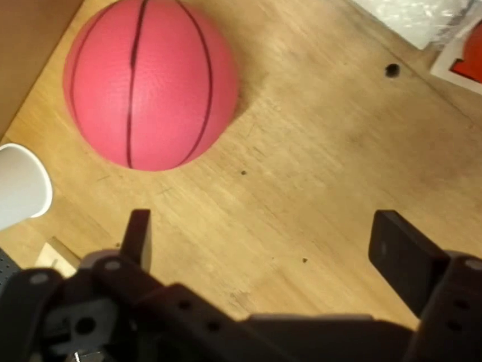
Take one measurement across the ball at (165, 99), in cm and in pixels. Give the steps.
Actual size ≈ 10.8 cm
Endpoints: (88, 21), (211, 145)
Apparent size = √((211 − 88)² + (145 − 21)²) = 175 px
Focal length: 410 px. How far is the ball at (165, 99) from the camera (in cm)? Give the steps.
Distance from the camera = focal length × actual size ÷ apparent size = 410 × 10.8 ÷ 175 = 25.3 cm
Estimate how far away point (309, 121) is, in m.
0.312
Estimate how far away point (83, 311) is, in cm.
11.0
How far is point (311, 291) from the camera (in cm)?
36.2
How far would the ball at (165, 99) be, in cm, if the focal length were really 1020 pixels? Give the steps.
Distance from the camera = focal length × actual size ÷ apparent size = 1020 × 10.8 ÷ 175 = 62.9 cm
